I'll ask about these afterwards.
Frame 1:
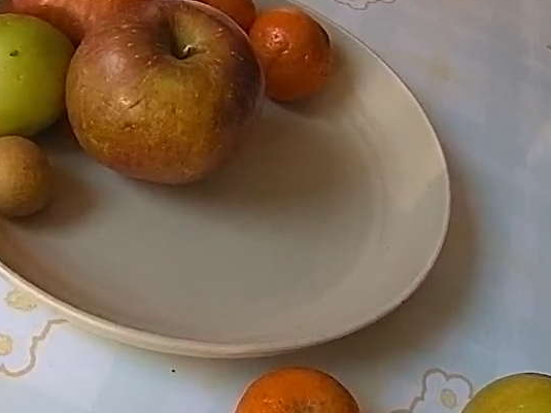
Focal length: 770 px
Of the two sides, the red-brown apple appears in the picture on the left.
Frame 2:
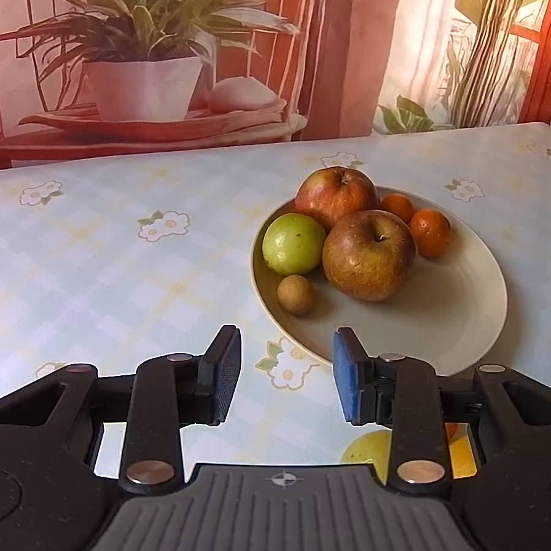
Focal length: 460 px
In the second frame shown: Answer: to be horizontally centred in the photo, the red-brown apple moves left.
